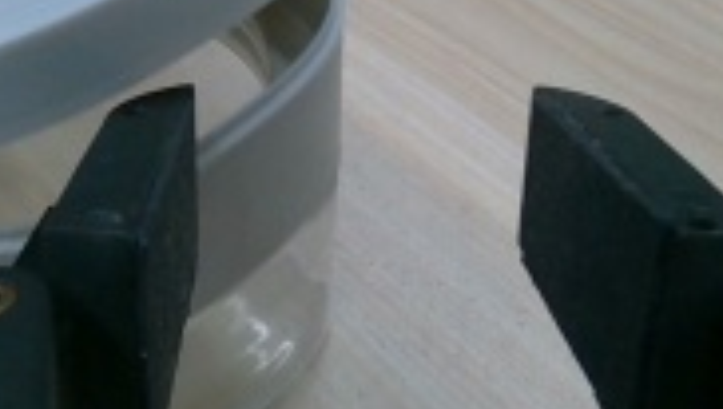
Comparing the point at (709, 85) with the point at (327, 109), the nearer to the camera is the point at (327, 109).
The real-world distance between the point at (188, 1) and the point at (327, 109) is approximately 3 centimeters.
The range from the camera to the point at (188, 1) is 11 centimeters.
The scene depth at the point at (609, 228) is 8 centimeters.
From the point at (609, 228) to the point at (681, 45) it is 20 centimeters.
